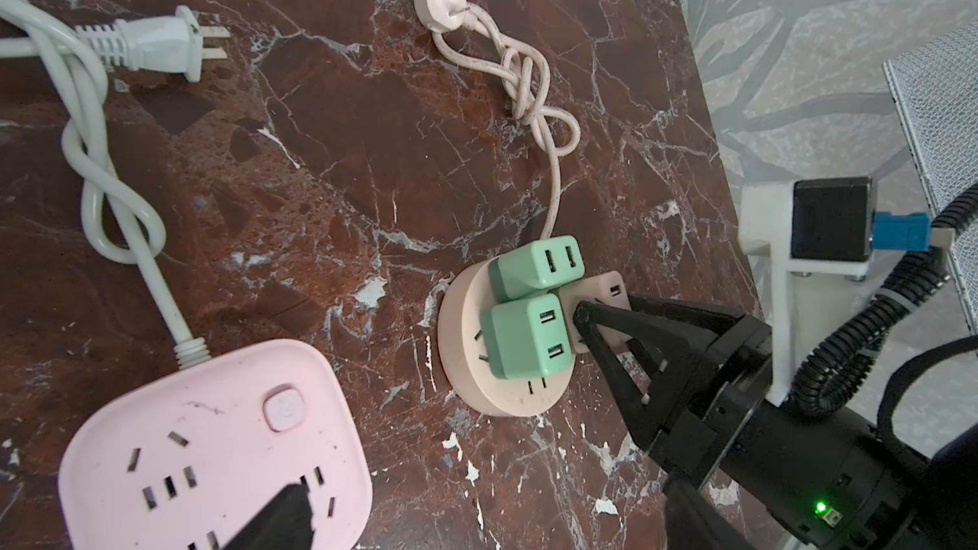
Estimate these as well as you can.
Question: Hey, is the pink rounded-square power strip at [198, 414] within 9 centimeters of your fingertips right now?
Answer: No.

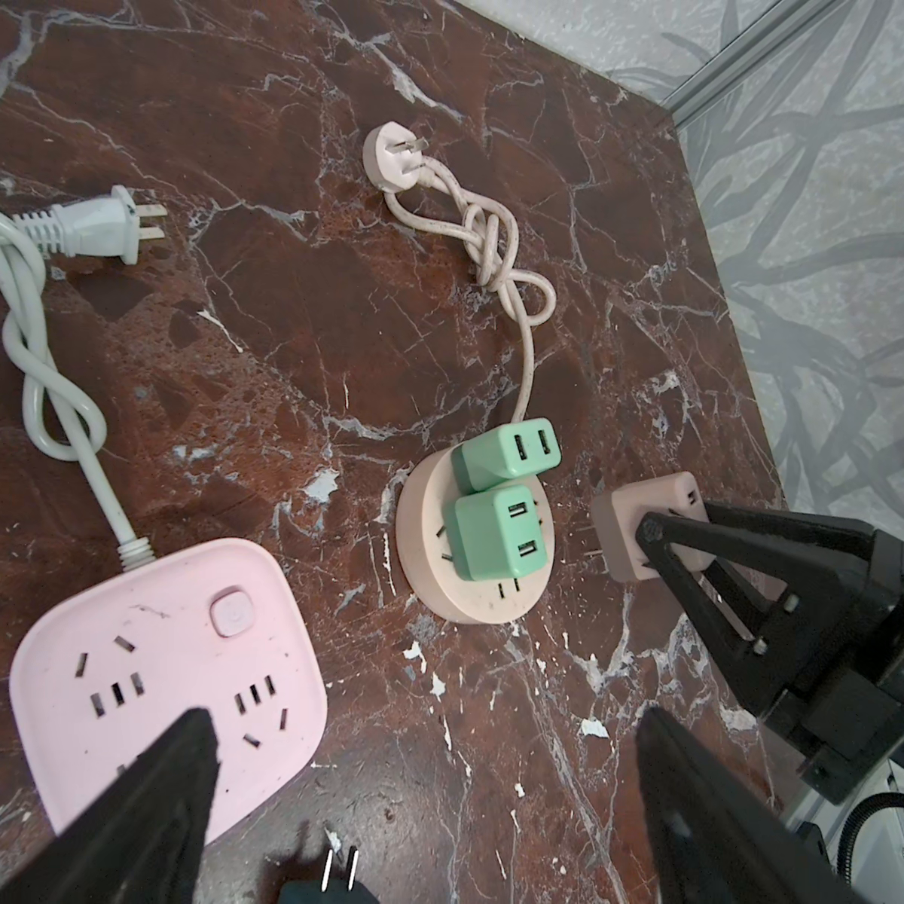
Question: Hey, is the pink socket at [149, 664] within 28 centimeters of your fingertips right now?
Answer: Yes.

